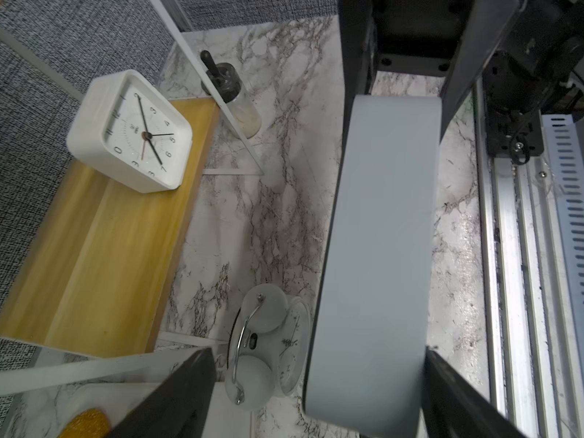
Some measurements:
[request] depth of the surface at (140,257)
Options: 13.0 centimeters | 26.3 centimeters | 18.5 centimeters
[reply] 26.3 centimeters
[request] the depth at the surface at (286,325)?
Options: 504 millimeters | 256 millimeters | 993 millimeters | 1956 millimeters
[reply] 256 millimeters
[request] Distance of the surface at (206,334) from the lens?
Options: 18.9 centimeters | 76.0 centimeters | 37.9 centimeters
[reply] 37.9 centimeters
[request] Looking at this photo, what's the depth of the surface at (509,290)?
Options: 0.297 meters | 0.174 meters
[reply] 0.297 meters
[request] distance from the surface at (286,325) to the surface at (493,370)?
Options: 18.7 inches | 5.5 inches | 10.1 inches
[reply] 10.1 inches
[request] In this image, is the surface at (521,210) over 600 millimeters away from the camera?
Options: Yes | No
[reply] No
